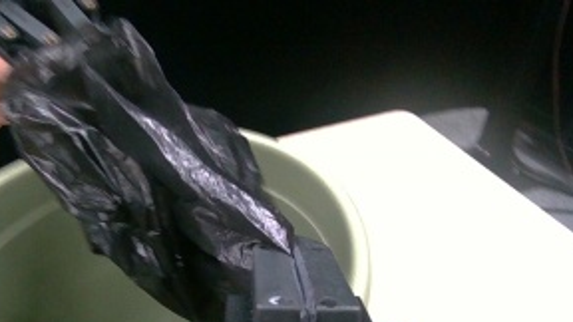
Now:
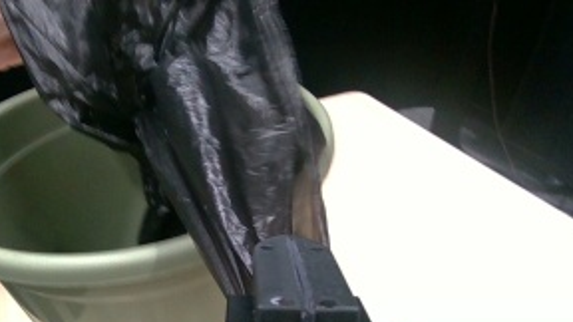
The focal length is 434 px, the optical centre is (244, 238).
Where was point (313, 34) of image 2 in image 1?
[358, 30]
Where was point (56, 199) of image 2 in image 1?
[50, 279]
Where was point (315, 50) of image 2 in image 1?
[360, 47]
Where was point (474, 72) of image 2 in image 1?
[536, 73]
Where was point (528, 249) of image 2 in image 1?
out of view
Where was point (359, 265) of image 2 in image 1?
out of view
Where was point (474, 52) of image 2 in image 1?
[537, 51]
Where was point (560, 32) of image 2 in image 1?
out of view
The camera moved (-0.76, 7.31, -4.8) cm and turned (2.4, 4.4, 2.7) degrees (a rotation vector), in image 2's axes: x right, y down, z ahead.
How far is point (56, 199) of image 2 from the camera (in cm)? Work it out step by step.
Same point in image 1: (50, 279)
Lens distortion: small
Without the rotation = (50, 279) rotated by (-2.4, -4.4, -2.7) degrees = (10, 310)
Disparity in y = 310 - 199 = 111 px
Pixels from centre = 310 - 238 = 72 px
Depth = (focal length × move down - pixels from centre × move ahead) / disparity = (434 × 7.31 - 72 × (-4.8)) / 111 = (3172.54 - (-345.6)) / 111 = 3518.14 / 111 = 31.7 cm
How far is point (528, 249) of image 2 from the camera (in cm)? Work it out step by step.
Same point in image 1: out of view, so can't triangulate
Depth ≈ 43.0 cm
